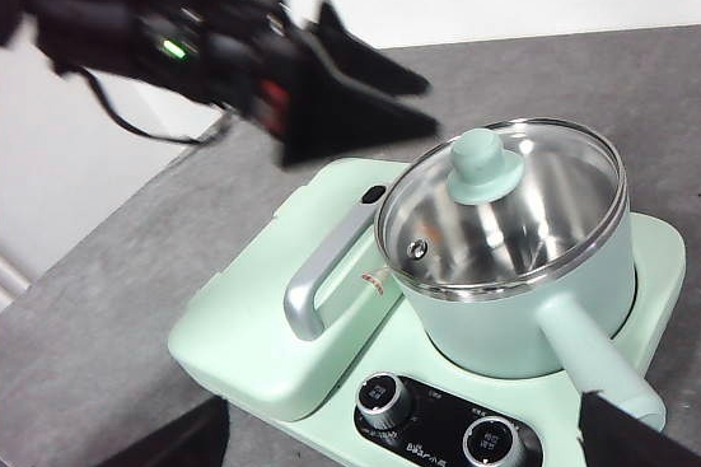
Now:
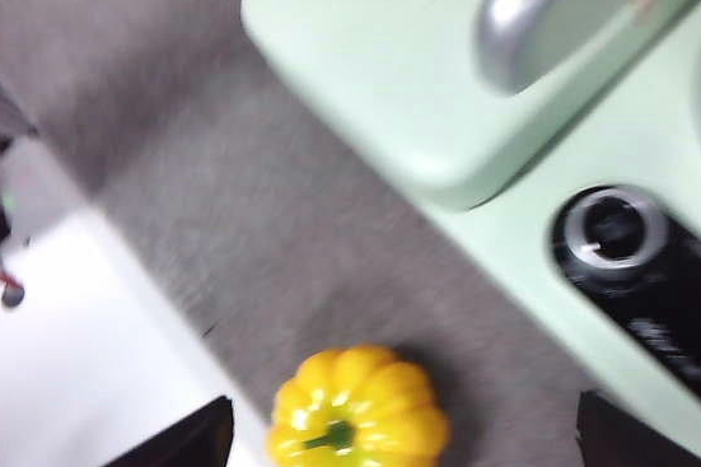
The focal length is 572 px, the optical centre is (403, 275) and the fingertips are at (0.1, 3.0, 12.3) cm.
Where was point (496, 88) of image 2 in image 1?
[305, 338]
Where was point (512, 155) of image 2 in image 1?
[323, 373]
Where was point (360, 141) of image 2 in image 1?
[234, 389]
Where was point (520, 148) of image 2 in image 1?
[327, 368]
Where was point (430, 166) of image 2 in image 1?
[274, 389]
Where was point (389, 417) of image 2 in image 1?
out of view
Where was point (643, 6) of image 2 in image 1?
[379, 284]
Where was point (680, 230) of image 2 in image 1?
[422, 386]
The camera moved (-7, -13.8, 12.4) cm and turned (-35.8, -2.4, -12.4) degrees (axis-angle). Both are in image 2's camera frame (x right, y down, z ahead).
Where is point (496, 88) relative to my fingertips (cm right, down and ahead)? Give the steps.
In image 1: (305, 338)
Lens distortion: small
With the camera's turn undone = (305, 338) rotated by (35.8, 2.4, 12.4) degrees = (348, -70)
Parallax in y = -70 - 88 = -158 px
Pixels from centre = -70 - 275 = -345 px
Depth = (focal length × move down - pixels from centre × move ahead) / parallax = (572 × (-13.8) - (-345) × 12.4) / (-158) = (-7893.6 - (-4278)) / (-158) = -3615.6 / (-158) = 22.9 cm
Right of the camera = (x - centre x) × depth / focal length = (496 - 403) × 22.9 / 572 = 3.7 cm
Down from the camera = (y - centre y) × depth / focal length = (88 - 275) × 22.9 / 572 = -7.5 cm
From the fingertips = (right, down, depth) - fingertips = (3.7, -7.5, 22.9) - (0.1, 3.0, 12.3) = (3.6, -10.5, 10.6) cm
Between the fingers? no
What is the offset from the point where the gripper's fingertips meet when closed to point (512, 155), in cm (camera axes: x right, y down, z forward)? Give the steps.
In image 1: (323, 373)
Lens distortion: small
With the camera's turn undone = (323, 373) rotated by (35.8, 2.4, 12.4) degrees = (362, -21)
Parallax in y = -21 - 155 = -176 px
Pixels from centre = -21 - 275 = -296 px
Depth = (focal length × move down - pixels from centre × move ahead) / parallax = (572 × (-13.8) - (-296) × 12.4) / (-176) = (-7893.6 - (-3670.4)) / (-176) = -4223.2 / (-176) = 24.0 cm
Right of the camera = (x - centre x) × depth / focal length = (512 - 403) × 24.0 / 572 = 4.6 cm
Down from the camera = (y - centre y) × depth / focal length = (155 - 275) × 24.0 / 572 = -5.0 cm
From the fingertips = (right, down, depth) - fingertips = (4.6, -5.0, 24.0) - (0.1, 3.0, 12.3) = (4.5, -8.0, 11.7) cm
Between the fingers? no
